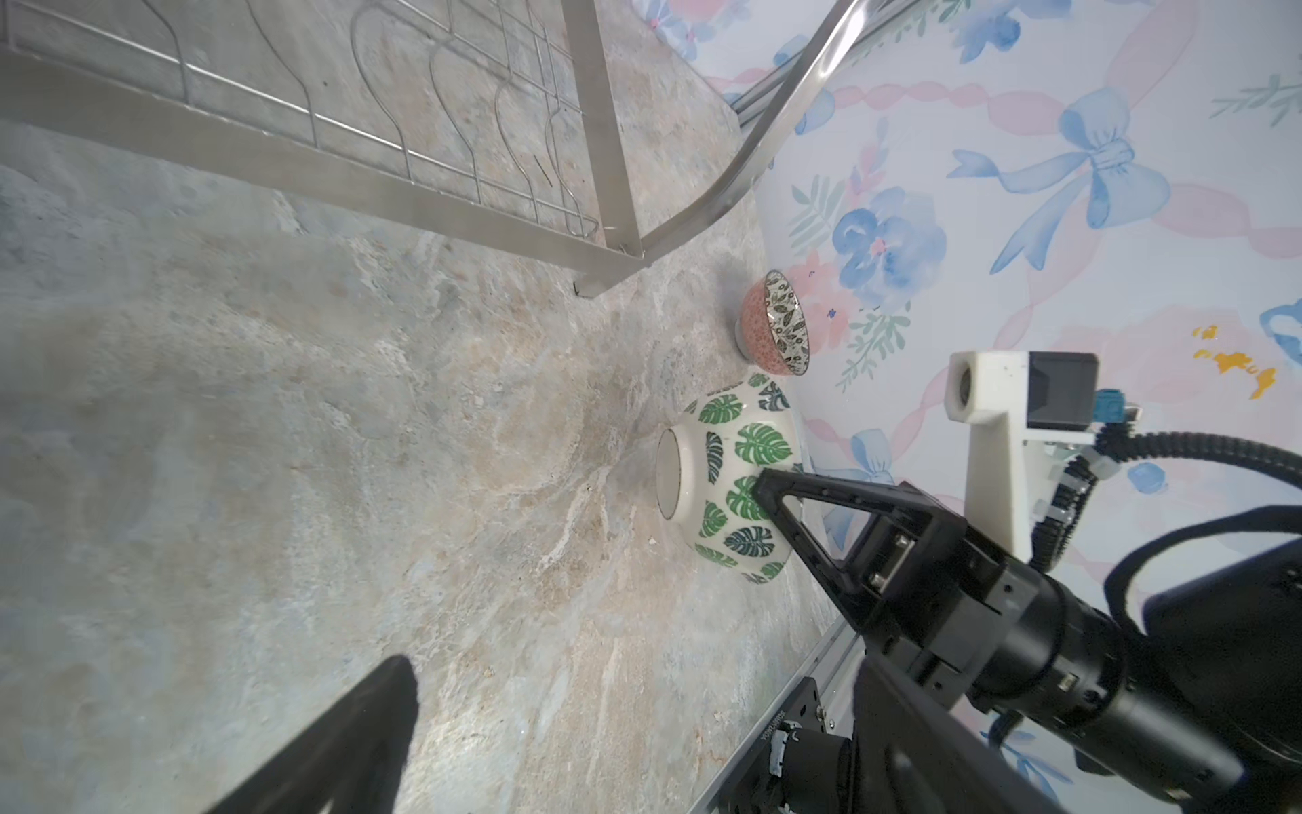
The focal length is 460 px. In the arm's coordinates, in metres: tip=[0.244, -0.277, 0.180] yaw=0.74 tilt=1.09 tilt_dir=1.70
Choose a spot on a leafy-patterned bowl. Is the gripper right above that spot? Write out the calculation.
Leafy-patterned bowl: pixel (734, 433)
Going straight down, the gripper lands at: (348, 639)
Error right in the picture ≈ 0.132 m
Error up in the picture ≈ 0.092 m
Picture right, in the arm's axes = (cos(yaw), sin(yaw)) = (cos(0.74), sin(0.74)) = (0.738, 0.674)
Picture up, in the arm's axes = (-sin(yaw), cos(yaw)) = (-0.674, 0.738)
Move = error right * picture right + error up * picture up = 0.132 * (0.738, 0.674) + 0.092 * (-0.674, 0.738) = (0.035, 0.157) m
New position = tip + move = (0.244, -0.277) + (0.035, 0.157) = (0.279, -0.120) m
Distance to move = sqrt(0.035^2 + 0.157^2) = 0.161 m
Lined up (within 0.02 m)? 0.161 >= 0.02, so no
